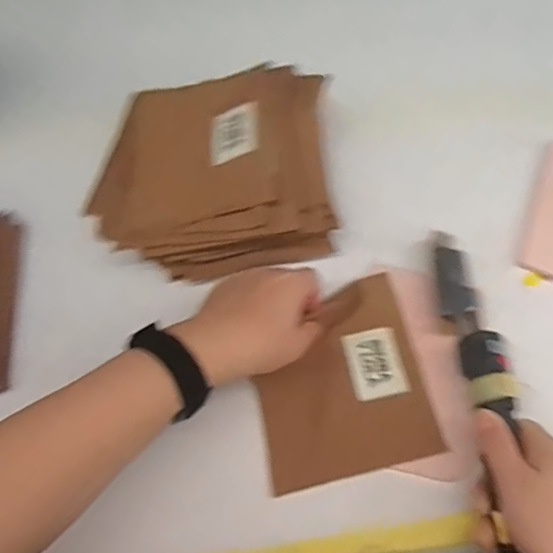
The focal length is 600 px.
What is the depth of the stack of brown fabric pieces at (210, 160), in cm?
56.2
